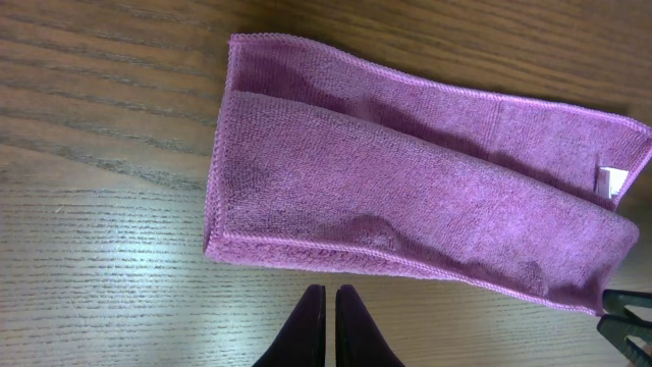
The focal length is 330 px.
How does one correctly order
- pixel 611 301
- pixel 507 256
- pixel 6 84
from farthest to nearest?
pixel 611 301, pixel 507 256, pixel 6 84

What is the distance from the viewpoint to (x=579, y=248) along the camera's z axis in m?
0.242

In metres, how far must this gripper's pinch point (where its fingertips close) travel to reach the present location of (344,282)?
0.127

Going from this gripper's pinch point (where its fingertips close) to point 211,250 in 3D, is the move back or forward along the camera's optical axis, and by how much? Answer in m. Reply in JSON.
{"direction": "forward", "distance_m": 0.064}

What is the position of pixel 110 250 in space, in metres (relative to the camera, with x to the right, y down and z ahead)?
(-0.115, 0.035, 0.173)

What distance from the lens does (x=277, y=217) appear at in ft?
0.549

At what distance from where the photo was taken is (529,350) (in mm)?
290

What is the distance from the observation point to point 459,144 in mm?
208

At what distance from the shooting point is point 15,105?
14.6cm

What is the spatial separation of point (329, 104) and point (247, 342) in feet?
0.512

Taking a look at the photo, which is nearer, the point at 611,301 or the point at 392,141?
the point at 392,141

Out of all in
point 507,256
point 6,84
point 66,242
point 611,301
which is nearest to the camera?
point 6,84

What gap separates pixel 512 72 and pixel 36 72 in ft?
0.842

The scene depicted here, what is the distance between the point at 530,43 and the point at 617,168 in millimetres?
123

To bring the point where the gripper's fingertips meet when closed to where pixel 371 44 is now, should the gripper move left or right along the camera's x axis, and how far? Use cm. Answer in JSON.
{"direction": "right", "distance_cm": 2.4}

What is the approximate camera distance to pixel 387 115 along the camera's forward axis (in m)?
0.191

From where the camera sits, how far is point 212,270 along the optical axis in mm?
191

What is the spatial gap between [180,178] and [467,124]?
17.1 centimetres

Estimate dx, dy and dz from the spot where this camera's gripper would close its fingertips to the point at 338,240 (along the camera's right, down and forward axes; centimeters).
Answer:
(0.6, -0.3, 8.7)

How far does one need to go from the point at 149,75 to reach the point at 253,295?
0.439 feet

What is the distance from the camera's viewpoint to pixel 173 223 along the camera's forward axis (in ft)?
0.583

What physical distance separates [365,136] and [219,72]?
0.079 metres

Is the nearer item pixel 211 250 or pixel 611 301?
pixel 211 250

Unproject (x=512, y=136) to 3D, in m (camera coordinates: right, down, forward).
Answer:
(0.122, -0.032, 0.218)

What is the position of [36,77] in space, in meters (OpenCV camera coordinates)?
(-0.130, -0.047, 0.145)

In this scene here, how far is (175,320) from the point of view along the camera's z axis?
193mm

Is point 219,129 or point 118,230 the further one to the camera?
point 118,230
